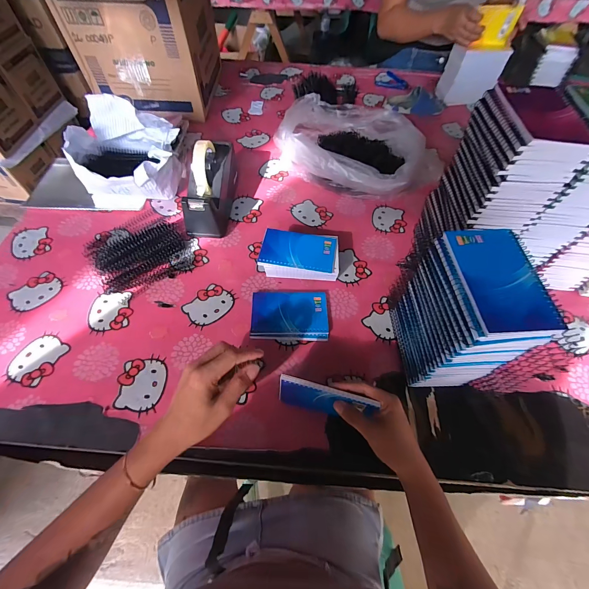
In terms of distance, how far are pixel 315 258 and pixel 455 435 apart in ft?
1.129

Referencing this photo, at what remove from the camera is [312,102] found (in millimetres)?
745

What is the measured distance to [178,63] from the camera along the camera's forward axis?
73.6 centimetres

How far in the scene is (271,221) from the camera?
0.644 meters

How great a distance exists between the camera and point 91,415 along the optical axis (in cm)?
43.4

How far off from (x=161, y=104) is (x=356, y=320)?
2.666 ft

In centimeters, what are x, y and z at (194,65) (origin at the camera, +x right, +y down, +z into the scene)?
(-25.4, -58.0, 74.5)

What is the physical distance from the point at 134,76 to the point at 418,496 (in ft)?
3.521

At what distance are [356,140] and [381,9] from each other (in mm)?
624

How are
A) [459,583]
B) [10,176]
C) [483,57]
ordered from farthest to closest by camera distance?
1. [10,176]
2. [483,57]
3. [459,583]

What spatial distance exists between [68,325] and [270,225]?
413mm

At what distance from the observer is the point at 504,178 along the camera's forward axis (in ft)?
1.200

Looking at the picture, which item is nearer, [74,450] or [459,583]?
[459,583]

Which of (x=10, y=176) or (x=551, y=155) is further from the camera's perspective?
(x=10, y=176)

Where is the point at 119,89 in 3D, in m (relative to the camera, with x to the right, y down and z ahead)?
(-0.476, -0.557, 0.798)

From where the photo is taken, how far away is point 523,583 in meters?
1.050

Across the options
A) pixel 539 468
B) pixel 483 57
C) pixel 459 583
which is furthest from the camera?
pixel 483 57

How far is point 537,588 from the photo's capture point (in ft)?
3.445

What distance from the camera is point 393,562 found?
22.18 inches

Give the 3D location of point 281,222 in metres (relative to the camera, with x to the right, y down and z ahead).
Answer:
(-0.028, -0.157, 0.642)

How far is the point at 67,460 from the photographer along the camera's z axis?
1.359 feet

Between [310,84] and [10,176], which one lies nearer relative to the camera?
[310,84]

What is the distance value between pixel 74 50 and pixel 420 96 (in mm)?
912
